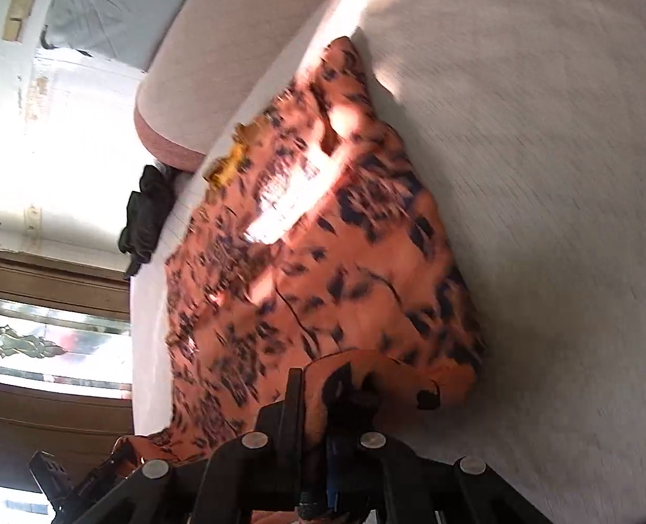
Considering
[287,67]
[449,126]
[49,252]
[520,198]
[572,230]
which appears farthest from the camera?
[49,252]

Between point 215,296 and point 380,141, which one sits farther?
point 215,296

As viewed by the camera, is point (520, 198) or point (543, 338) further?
point (520, 198)

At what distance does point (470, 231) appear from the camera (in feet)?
0.581

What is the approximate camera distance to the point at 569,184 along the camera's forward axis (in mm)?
132

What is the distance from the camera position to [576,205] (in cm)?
12.8

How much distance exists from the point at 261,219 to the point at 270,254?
49mm

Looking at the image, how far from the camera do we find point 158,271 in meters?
0.720

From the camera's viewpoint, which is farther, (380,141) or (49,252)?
(49,252)

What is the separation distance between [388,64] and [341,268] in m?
0.205

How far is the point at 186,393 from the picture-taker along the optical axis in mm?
395

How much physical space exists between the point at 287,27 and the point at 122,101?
62.0cm

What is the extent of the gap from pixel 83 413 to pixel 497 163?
1396 millimetres

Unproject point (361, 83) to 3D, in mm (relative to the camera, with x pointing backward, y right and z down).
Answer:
(-256, 35, -160)

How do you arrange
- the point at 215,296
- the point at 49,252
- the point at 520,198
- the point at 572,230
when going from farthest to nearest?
the point at 49,252
the point at 215,296
the point at 520,198
the point at 572,230

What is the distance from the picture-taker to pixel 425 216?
0.568 feet

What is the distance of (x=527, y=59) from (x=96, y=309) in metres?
1.546

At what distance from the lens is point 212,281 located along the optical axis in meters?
0.393

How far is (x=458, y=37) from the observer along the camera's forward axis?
0.205 metres

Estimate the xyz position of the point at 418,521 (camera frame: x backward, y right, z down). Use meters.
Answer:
(-0.045, 0.019, 0.049)

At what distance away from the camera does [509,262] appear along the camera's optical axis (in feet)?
0.506

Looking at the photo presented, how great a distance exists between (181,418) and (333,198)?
37.9 cm

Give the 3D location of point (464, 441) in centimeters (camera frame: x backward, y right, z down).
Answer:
(-14.5, 7.9, 9.7)
